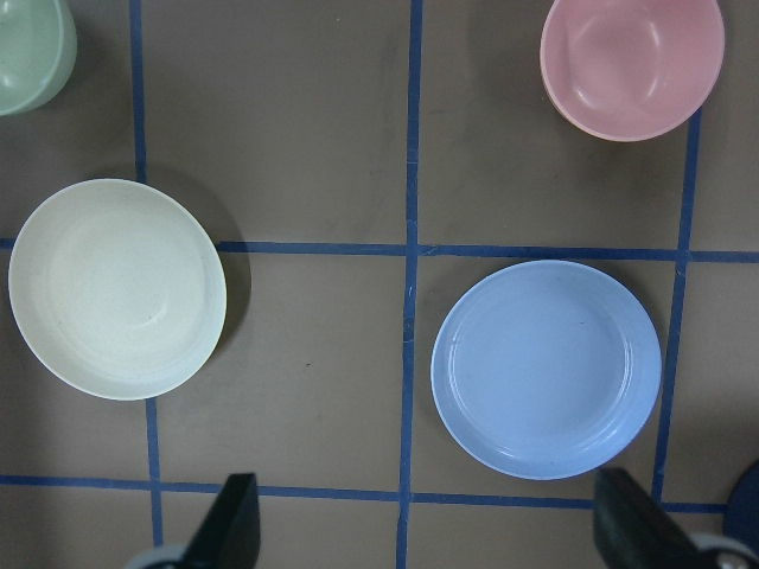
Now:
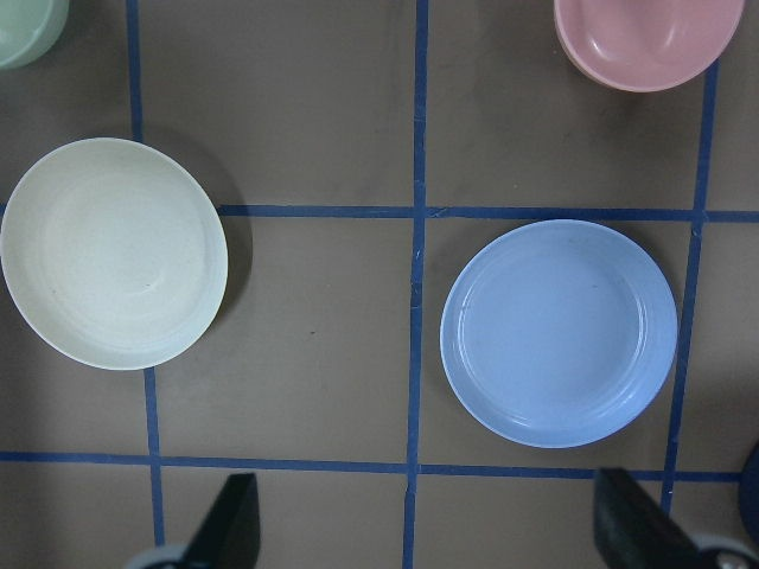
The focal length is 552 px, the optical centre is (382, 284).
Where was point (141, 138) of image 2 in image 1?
[144, 178]
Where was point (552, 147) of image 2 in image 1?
[539, 189]
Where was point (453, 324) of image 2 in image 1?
[444, 358]
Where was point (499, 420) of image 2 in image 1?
[489, 451]
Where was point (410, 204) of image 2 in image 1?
[403, 242]
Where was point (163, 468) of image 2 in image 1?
[163, 494]
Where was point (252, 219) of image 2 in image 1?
[250, 255]
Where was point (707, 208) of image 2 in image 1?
[690, 248]
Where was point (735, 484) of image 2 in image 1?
[721, 515]
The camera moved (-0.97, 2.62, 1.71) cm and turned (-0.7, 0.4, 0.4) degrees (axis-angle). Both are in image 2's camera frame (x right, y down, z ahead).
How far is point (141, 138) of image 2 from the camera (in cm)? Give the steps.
In image 1: (144, 178)
Lens distortion: small
Without the rotation = (144, 178) rotated by (0.7, -0.4, -0.4) degrees = (138, 172)
Disparity in y = 172 - 138 = 34 px
Pixels from centre = 172 - 284 = -112 px
Depth = (focal length * move down - pixels from centre * move ahead) / disparity = (552 * 2.62 - (-112) * 1.71) / 34 = (1446.24 - (-191.52)) / 34 = 1637.76 / 34 = 48.2 cm
